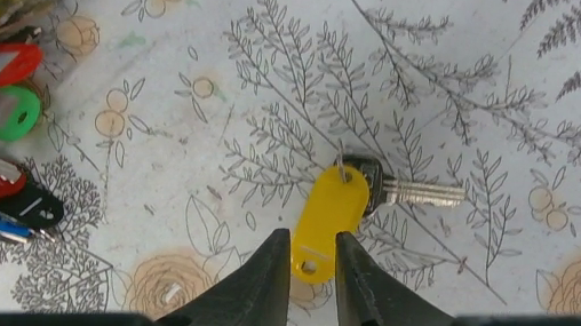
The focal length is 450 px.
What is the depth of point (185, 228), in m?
0.182
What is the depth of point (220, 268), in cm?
18.2
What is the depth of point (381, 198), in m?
0.176
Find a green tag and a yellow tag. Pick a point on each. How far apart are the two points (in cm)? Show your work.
Green tag: pixel (4, 112), depth ≈ 17.5 cm
Yellow tag: pixel (336, 204), depth ≈ 17.0 cm
Gap across the image ≈ 13.6 cm
Depth gap = 17.5 - 17.0 = 0.5 cm
Distance = sqrt(gap across the image^2 + depth gap^2) = sqrt(13.6^2 + 0.5^2) = 13.6 cm
